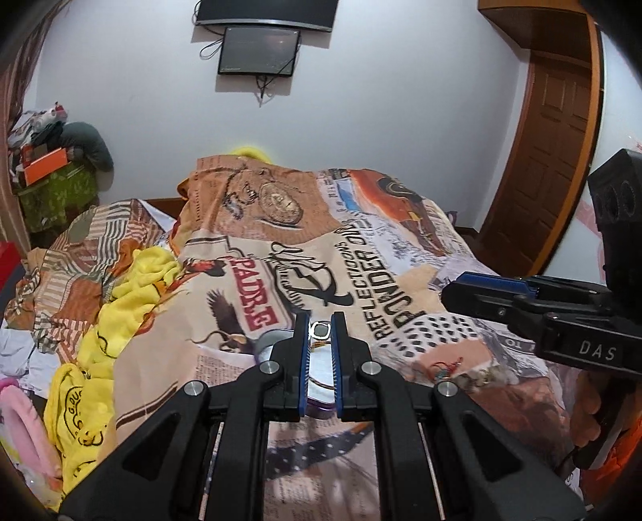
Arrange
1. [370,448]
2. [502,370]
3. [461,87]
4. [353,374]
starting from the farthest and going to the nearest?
[461,87]
[502,370]
[370,448]
[353,374]

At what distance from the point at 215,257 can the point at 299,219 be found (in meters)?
0.251

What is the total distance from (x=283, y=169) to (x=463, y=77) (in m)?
1.599

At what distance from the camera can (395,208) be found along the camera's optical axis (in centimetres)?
73.7

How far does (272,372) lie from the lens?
0.249ft

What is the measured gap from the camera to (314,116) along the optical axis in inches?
49.35

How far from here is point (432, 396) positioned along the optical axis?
0.209ft

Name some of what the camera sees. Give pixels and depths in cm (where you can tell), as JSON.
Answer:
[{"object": "small silver ring", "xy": [319, 331]}, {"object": "purple heart-shaped box", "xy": [318, 379], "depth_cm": 20.6}, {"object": "newspaper-print bedspread", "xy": [401, 256], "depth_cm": 41.7}]

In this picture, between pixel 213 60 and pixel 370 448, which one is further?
pixel 213 60

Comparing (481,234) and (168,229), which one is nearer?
(168,229)

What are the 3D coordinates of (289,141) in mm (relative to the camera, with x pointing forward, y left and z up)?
(1317, 188, 682)

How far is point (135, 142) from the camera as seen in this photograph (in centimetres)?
101.8

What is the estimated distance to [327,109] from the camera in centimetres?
124.2

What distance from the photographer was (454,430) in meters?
0.047

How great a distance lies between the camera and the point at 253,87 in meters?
1.067

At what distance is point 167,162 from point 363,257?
135.7cm

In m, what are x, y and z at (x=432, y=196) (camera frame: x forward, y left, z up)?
(1.798, -0.890, 0.495)

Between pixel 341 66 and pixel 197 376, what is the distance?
152.0 centimetres
